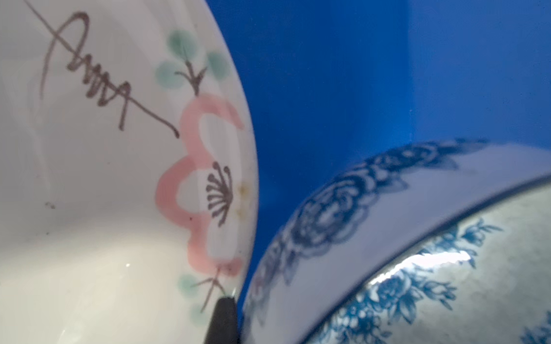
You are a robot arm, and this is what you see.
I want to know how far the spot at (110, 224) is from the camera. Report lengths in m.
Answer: Approximately 0.095 metres.
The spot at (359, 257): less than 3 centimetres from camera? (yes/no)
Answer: No.
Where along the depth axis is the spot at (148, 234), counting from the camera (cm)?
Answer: Approximately 9.8 centimetres.
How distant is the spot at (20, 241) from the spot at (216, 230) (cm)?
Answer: Approximately 5.4 centimetres.
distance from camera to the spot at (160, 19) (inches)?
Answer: Approximately 3.0 inches.
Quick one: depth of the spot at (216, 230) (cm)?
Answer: Approximately 9.8 centimetres.
